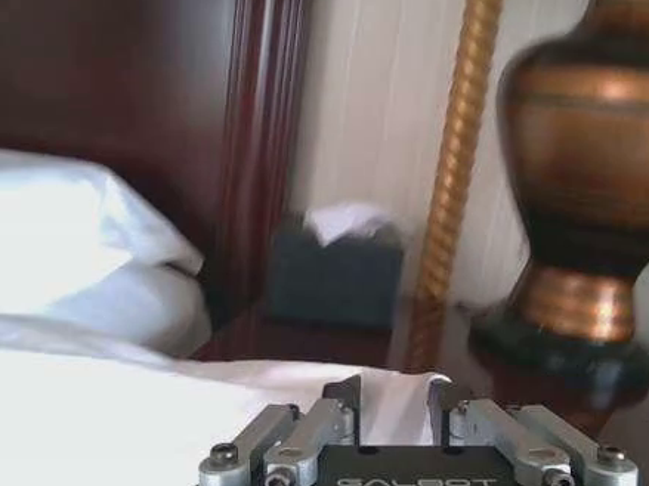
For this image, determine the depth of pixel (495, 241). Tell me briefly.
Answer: The z-distance from the camera to pixel (495, 241) is 86.8 cm.
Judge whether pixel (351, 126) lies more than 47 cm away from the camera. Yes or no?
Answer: Yes.
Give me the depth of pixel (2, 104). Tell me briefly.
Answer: The camera is separated from pixel (2, 104) by 90.1 cm.
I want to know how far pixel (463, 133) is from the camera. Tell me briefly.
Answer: In this image, the depth of pixel (463, 133) is roughly 75.9 cm.
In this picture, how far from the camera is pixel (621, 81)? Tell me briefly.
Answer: Along the camera's viewing axis, pixel (621, 81) is 48.2 cm out.
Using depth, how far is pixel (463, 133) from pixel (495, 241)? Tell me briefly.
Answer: A string stretched from pixel (463, 133) to pixel (495, 241) would measure 19.5 cm.
